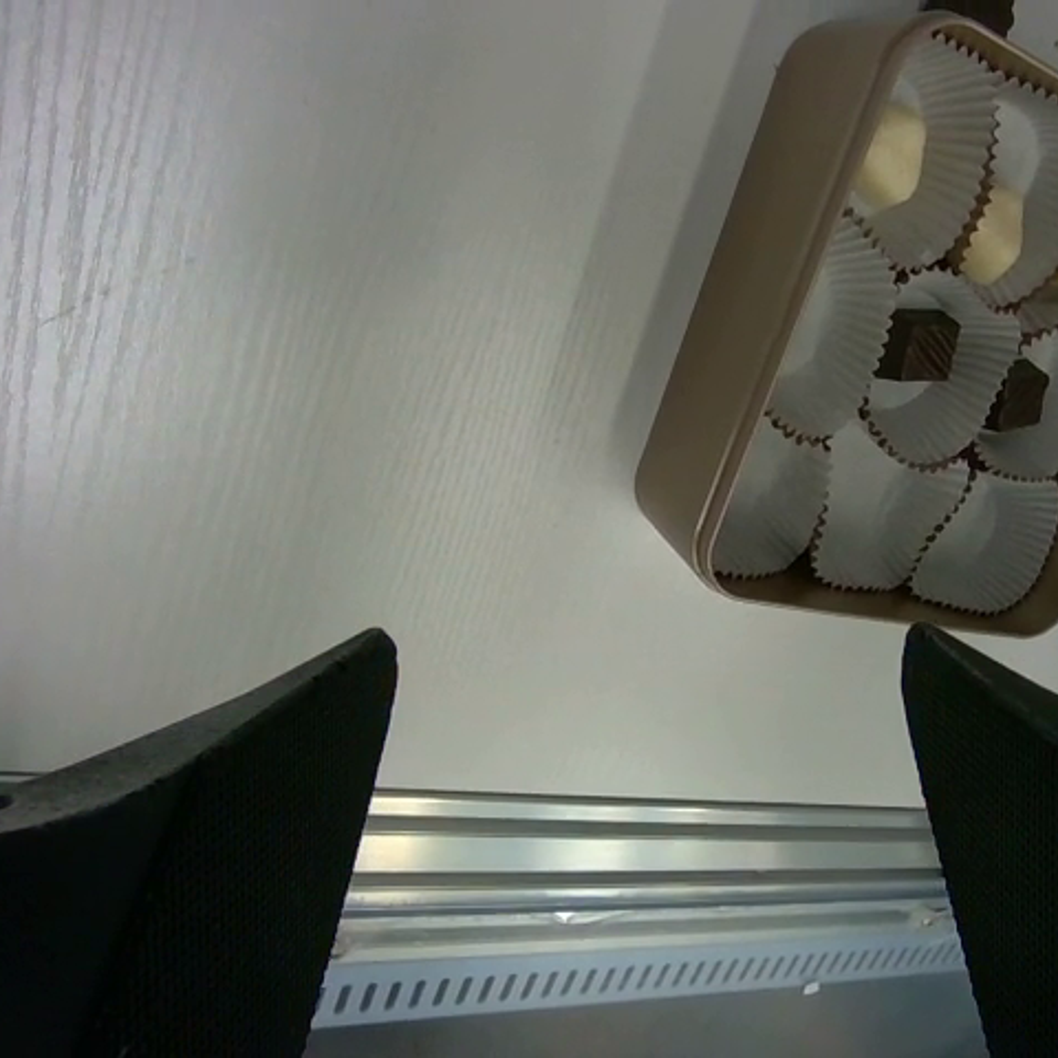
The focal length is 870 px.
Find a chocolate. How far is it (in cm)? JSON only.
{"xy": [924, 336], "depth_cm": 32.1}
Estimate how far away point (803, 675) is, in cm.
40.1
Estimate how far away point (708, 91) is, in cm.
27.0
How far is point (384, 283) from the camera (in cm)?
25.9
